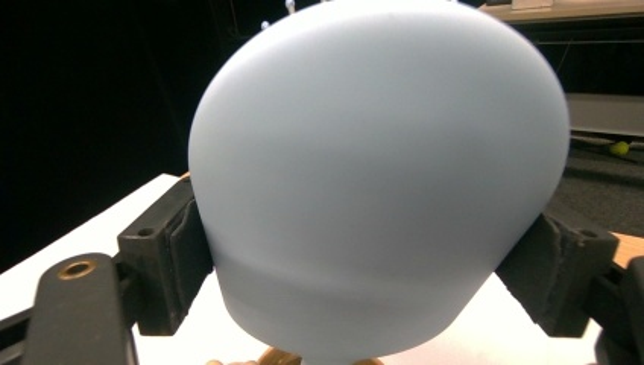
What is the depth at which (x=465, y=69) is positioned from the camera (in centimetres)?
5.5

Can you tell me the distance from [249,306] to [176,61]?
1.273 meters

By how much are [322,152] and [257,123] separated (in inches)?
0.51

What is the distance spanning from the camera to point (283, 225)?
0.068m

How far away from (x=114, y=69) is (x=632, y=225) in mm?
1806

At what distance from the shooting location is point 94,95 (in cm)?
94.7

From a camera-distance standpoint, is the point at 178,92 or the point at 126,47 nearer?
the point at 126,47

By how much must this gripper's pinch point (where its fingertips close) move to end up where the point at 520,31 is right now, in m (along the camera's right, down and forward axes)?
(0.453, -0.350, 0.632)

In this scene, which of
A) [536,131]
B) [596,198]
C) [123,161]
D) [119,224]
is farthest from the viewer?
[596,198]

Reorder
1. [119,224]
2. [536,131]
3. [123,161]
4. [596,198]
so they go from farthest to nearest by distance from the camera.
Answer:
[596,198] → [123,161] → [119,224] → [536,131]

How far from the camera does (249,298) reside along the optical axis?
84mm

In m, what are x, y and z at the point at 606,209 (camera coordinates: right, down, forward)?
(1.098, 0.101, 1.234)

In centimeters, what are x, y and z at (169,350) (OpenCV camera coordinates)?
(-11.7, 13.2, 25.6)

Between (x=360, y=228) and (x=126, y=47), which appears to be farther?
(x=126, y=47)

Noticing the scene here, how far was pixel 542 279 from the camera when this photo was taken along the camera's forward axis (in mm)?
73

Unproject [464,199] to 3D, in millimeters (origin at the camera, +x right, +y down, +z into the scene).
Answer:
(29, 3, 65)

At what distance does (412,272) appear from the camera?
73 mm

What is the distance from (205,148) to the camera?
0.218ft

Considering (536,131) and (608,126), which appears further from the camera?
(608,126)

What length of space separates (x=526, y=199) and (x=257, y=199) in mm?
56

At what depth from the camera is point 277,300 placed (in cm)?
8.0

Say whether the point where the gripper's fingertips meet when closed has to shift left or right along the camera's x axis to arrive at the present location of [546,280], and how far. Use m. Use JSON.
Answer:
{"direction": "right", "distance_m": 0.042}

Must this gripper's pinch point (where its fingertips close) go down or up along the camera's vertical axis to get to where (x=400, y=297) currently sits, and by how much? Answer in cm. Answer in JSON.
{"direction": "down", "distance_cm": 2.3}

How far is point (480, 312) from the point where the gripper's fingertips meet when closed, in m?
0.201

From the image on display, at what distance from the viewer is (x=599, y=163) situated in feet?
4.827

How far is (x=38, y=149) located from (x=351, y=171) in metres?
1.073

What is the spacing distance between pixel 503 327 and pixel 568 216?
202 mm
